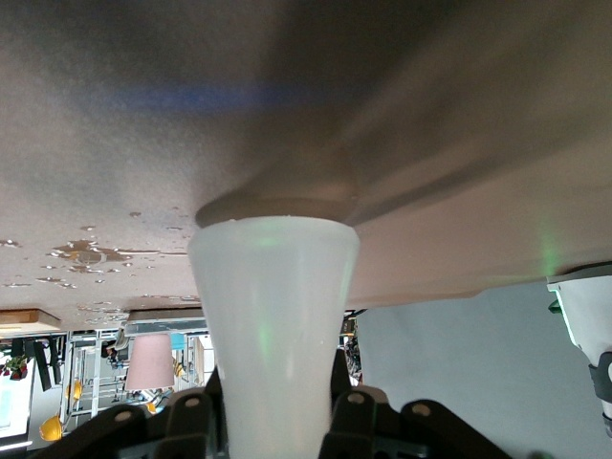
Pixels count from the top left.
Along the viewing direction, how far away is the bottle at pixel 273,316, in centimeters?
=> I'd estimate 11 cm.
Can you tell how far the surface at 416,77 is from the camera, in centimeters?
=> Roughly 7 cm.
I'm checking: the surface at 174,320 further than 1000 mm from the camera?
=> No.
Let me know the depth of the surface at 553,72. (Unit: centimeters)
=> About 7 cm.
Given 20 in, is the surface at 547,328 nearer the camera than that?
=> No.
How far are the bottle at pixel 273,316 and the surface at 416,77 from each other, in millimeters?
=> Approximately 77 mm.
